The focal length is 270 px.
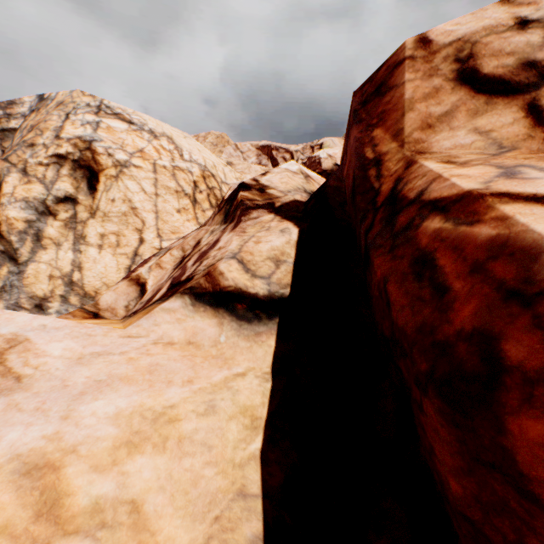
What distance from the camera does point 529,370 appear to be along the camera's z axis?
137 cm

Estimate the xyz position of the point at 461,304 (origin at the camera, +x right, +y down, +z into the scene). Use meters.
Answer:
(1.24, 0.21, 1.77)

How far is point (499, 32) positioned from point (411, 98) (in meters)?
1.15

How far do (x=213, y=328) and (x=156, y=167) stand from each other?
12.4 meters

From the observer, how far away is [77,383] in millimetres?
2799

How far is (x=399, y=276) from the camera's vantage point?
2410 millimetres

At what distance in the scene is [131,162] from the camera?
13.2m

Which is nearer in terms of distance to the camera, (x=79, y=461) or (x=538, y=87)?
(x=79, y=461)

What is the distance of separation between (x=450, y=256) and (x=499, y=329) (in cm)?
66

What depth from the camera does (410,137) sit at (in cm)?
348

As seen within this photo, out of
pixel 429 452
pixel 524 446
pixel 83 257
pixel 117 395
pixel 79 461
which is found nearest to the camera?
pixel 524 446

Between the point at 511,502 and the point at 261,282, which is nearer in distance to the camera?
the point at 511,502

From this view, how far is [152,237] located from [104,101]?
826cm

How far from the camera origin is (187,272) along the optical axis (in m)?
4.89

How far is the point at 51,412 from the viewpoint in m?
2.48

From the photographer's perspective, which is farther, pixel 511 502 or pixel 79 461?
pixel 79 461

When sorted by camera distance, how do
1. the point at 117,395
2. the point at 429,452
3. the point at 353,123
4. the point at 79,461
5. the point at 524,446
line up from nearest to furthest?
1. the point at 524,446
2. the point at 429,452
3. the point at 79,461
4. the point at 117,395
5. the point at 353,123

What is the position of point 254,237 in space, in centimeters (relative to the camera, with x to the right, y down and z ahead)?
(-29, -58, 459)

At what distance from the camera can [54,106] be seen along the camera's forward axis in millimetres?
14188

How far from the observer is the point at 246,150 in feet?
227

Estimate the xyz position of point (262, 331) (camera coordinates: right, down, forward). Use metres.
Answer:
(-0.14, 0.86, 3.96)

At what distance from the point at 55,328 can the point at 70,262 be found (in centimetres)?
1028

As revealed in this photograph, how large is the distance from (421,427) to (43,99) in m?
22.3
